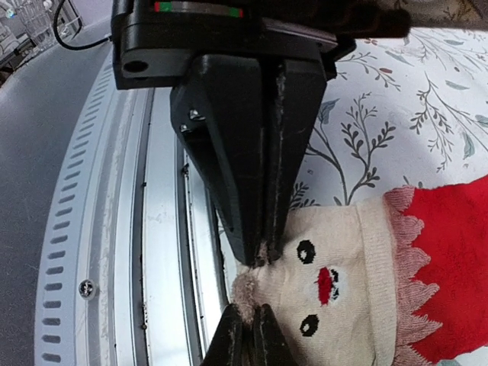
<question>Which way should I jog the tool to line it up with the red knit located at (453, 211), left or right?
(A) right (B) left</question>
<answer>A</answer>
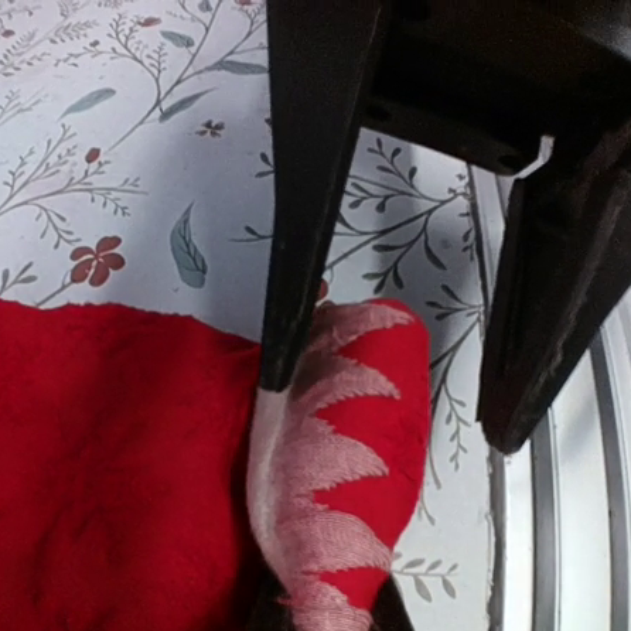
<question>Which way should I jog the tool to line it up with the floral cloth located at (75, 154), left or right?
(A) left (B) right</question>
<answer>A</answer>
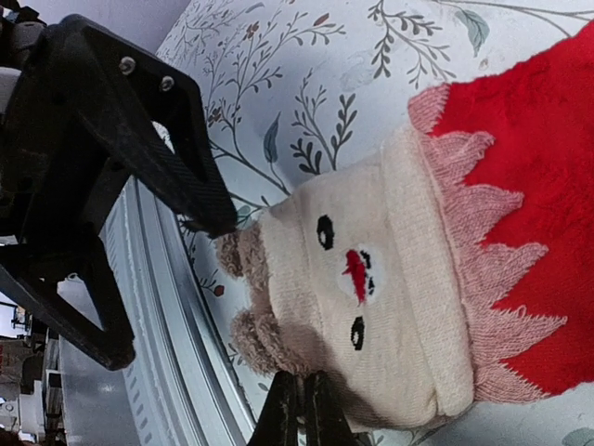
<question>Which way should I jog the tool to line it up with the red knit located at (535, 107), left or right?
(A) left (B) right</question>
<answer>B</answer>
